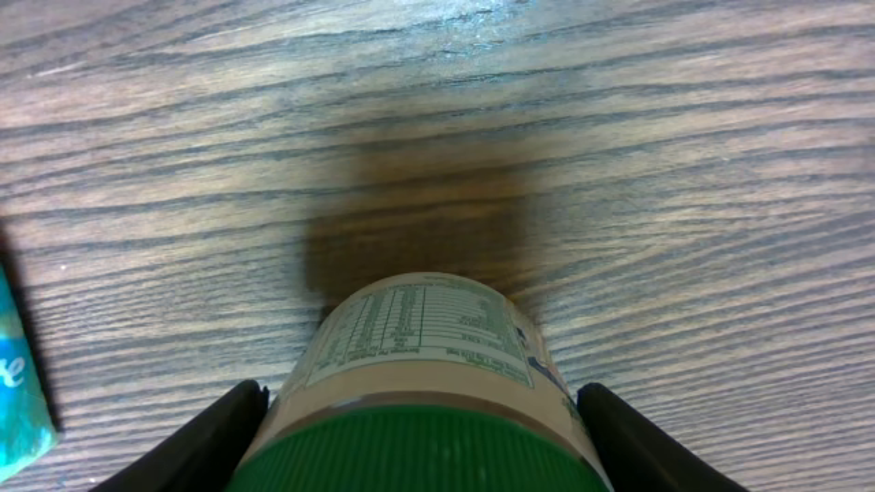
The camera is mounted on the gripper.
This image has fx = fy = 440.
1. how far is the small teal packet at 29,436 off the gripper centerline, left or right?
left by 4.5 inches
2. How far does the hand have to reach forward to get level with the small teal packet at 29,436?
0.7 inches
3. the green-lidded jar at 424,405 relative to the jaws, all three axes please
left by 0.0 inches / up by 1.0 inches / back by 1.0 inches
4. To aim straight at the small teal packet at 29,436, how far up or down in the gripper frame should the gripper travel?
down by 1.2 inches
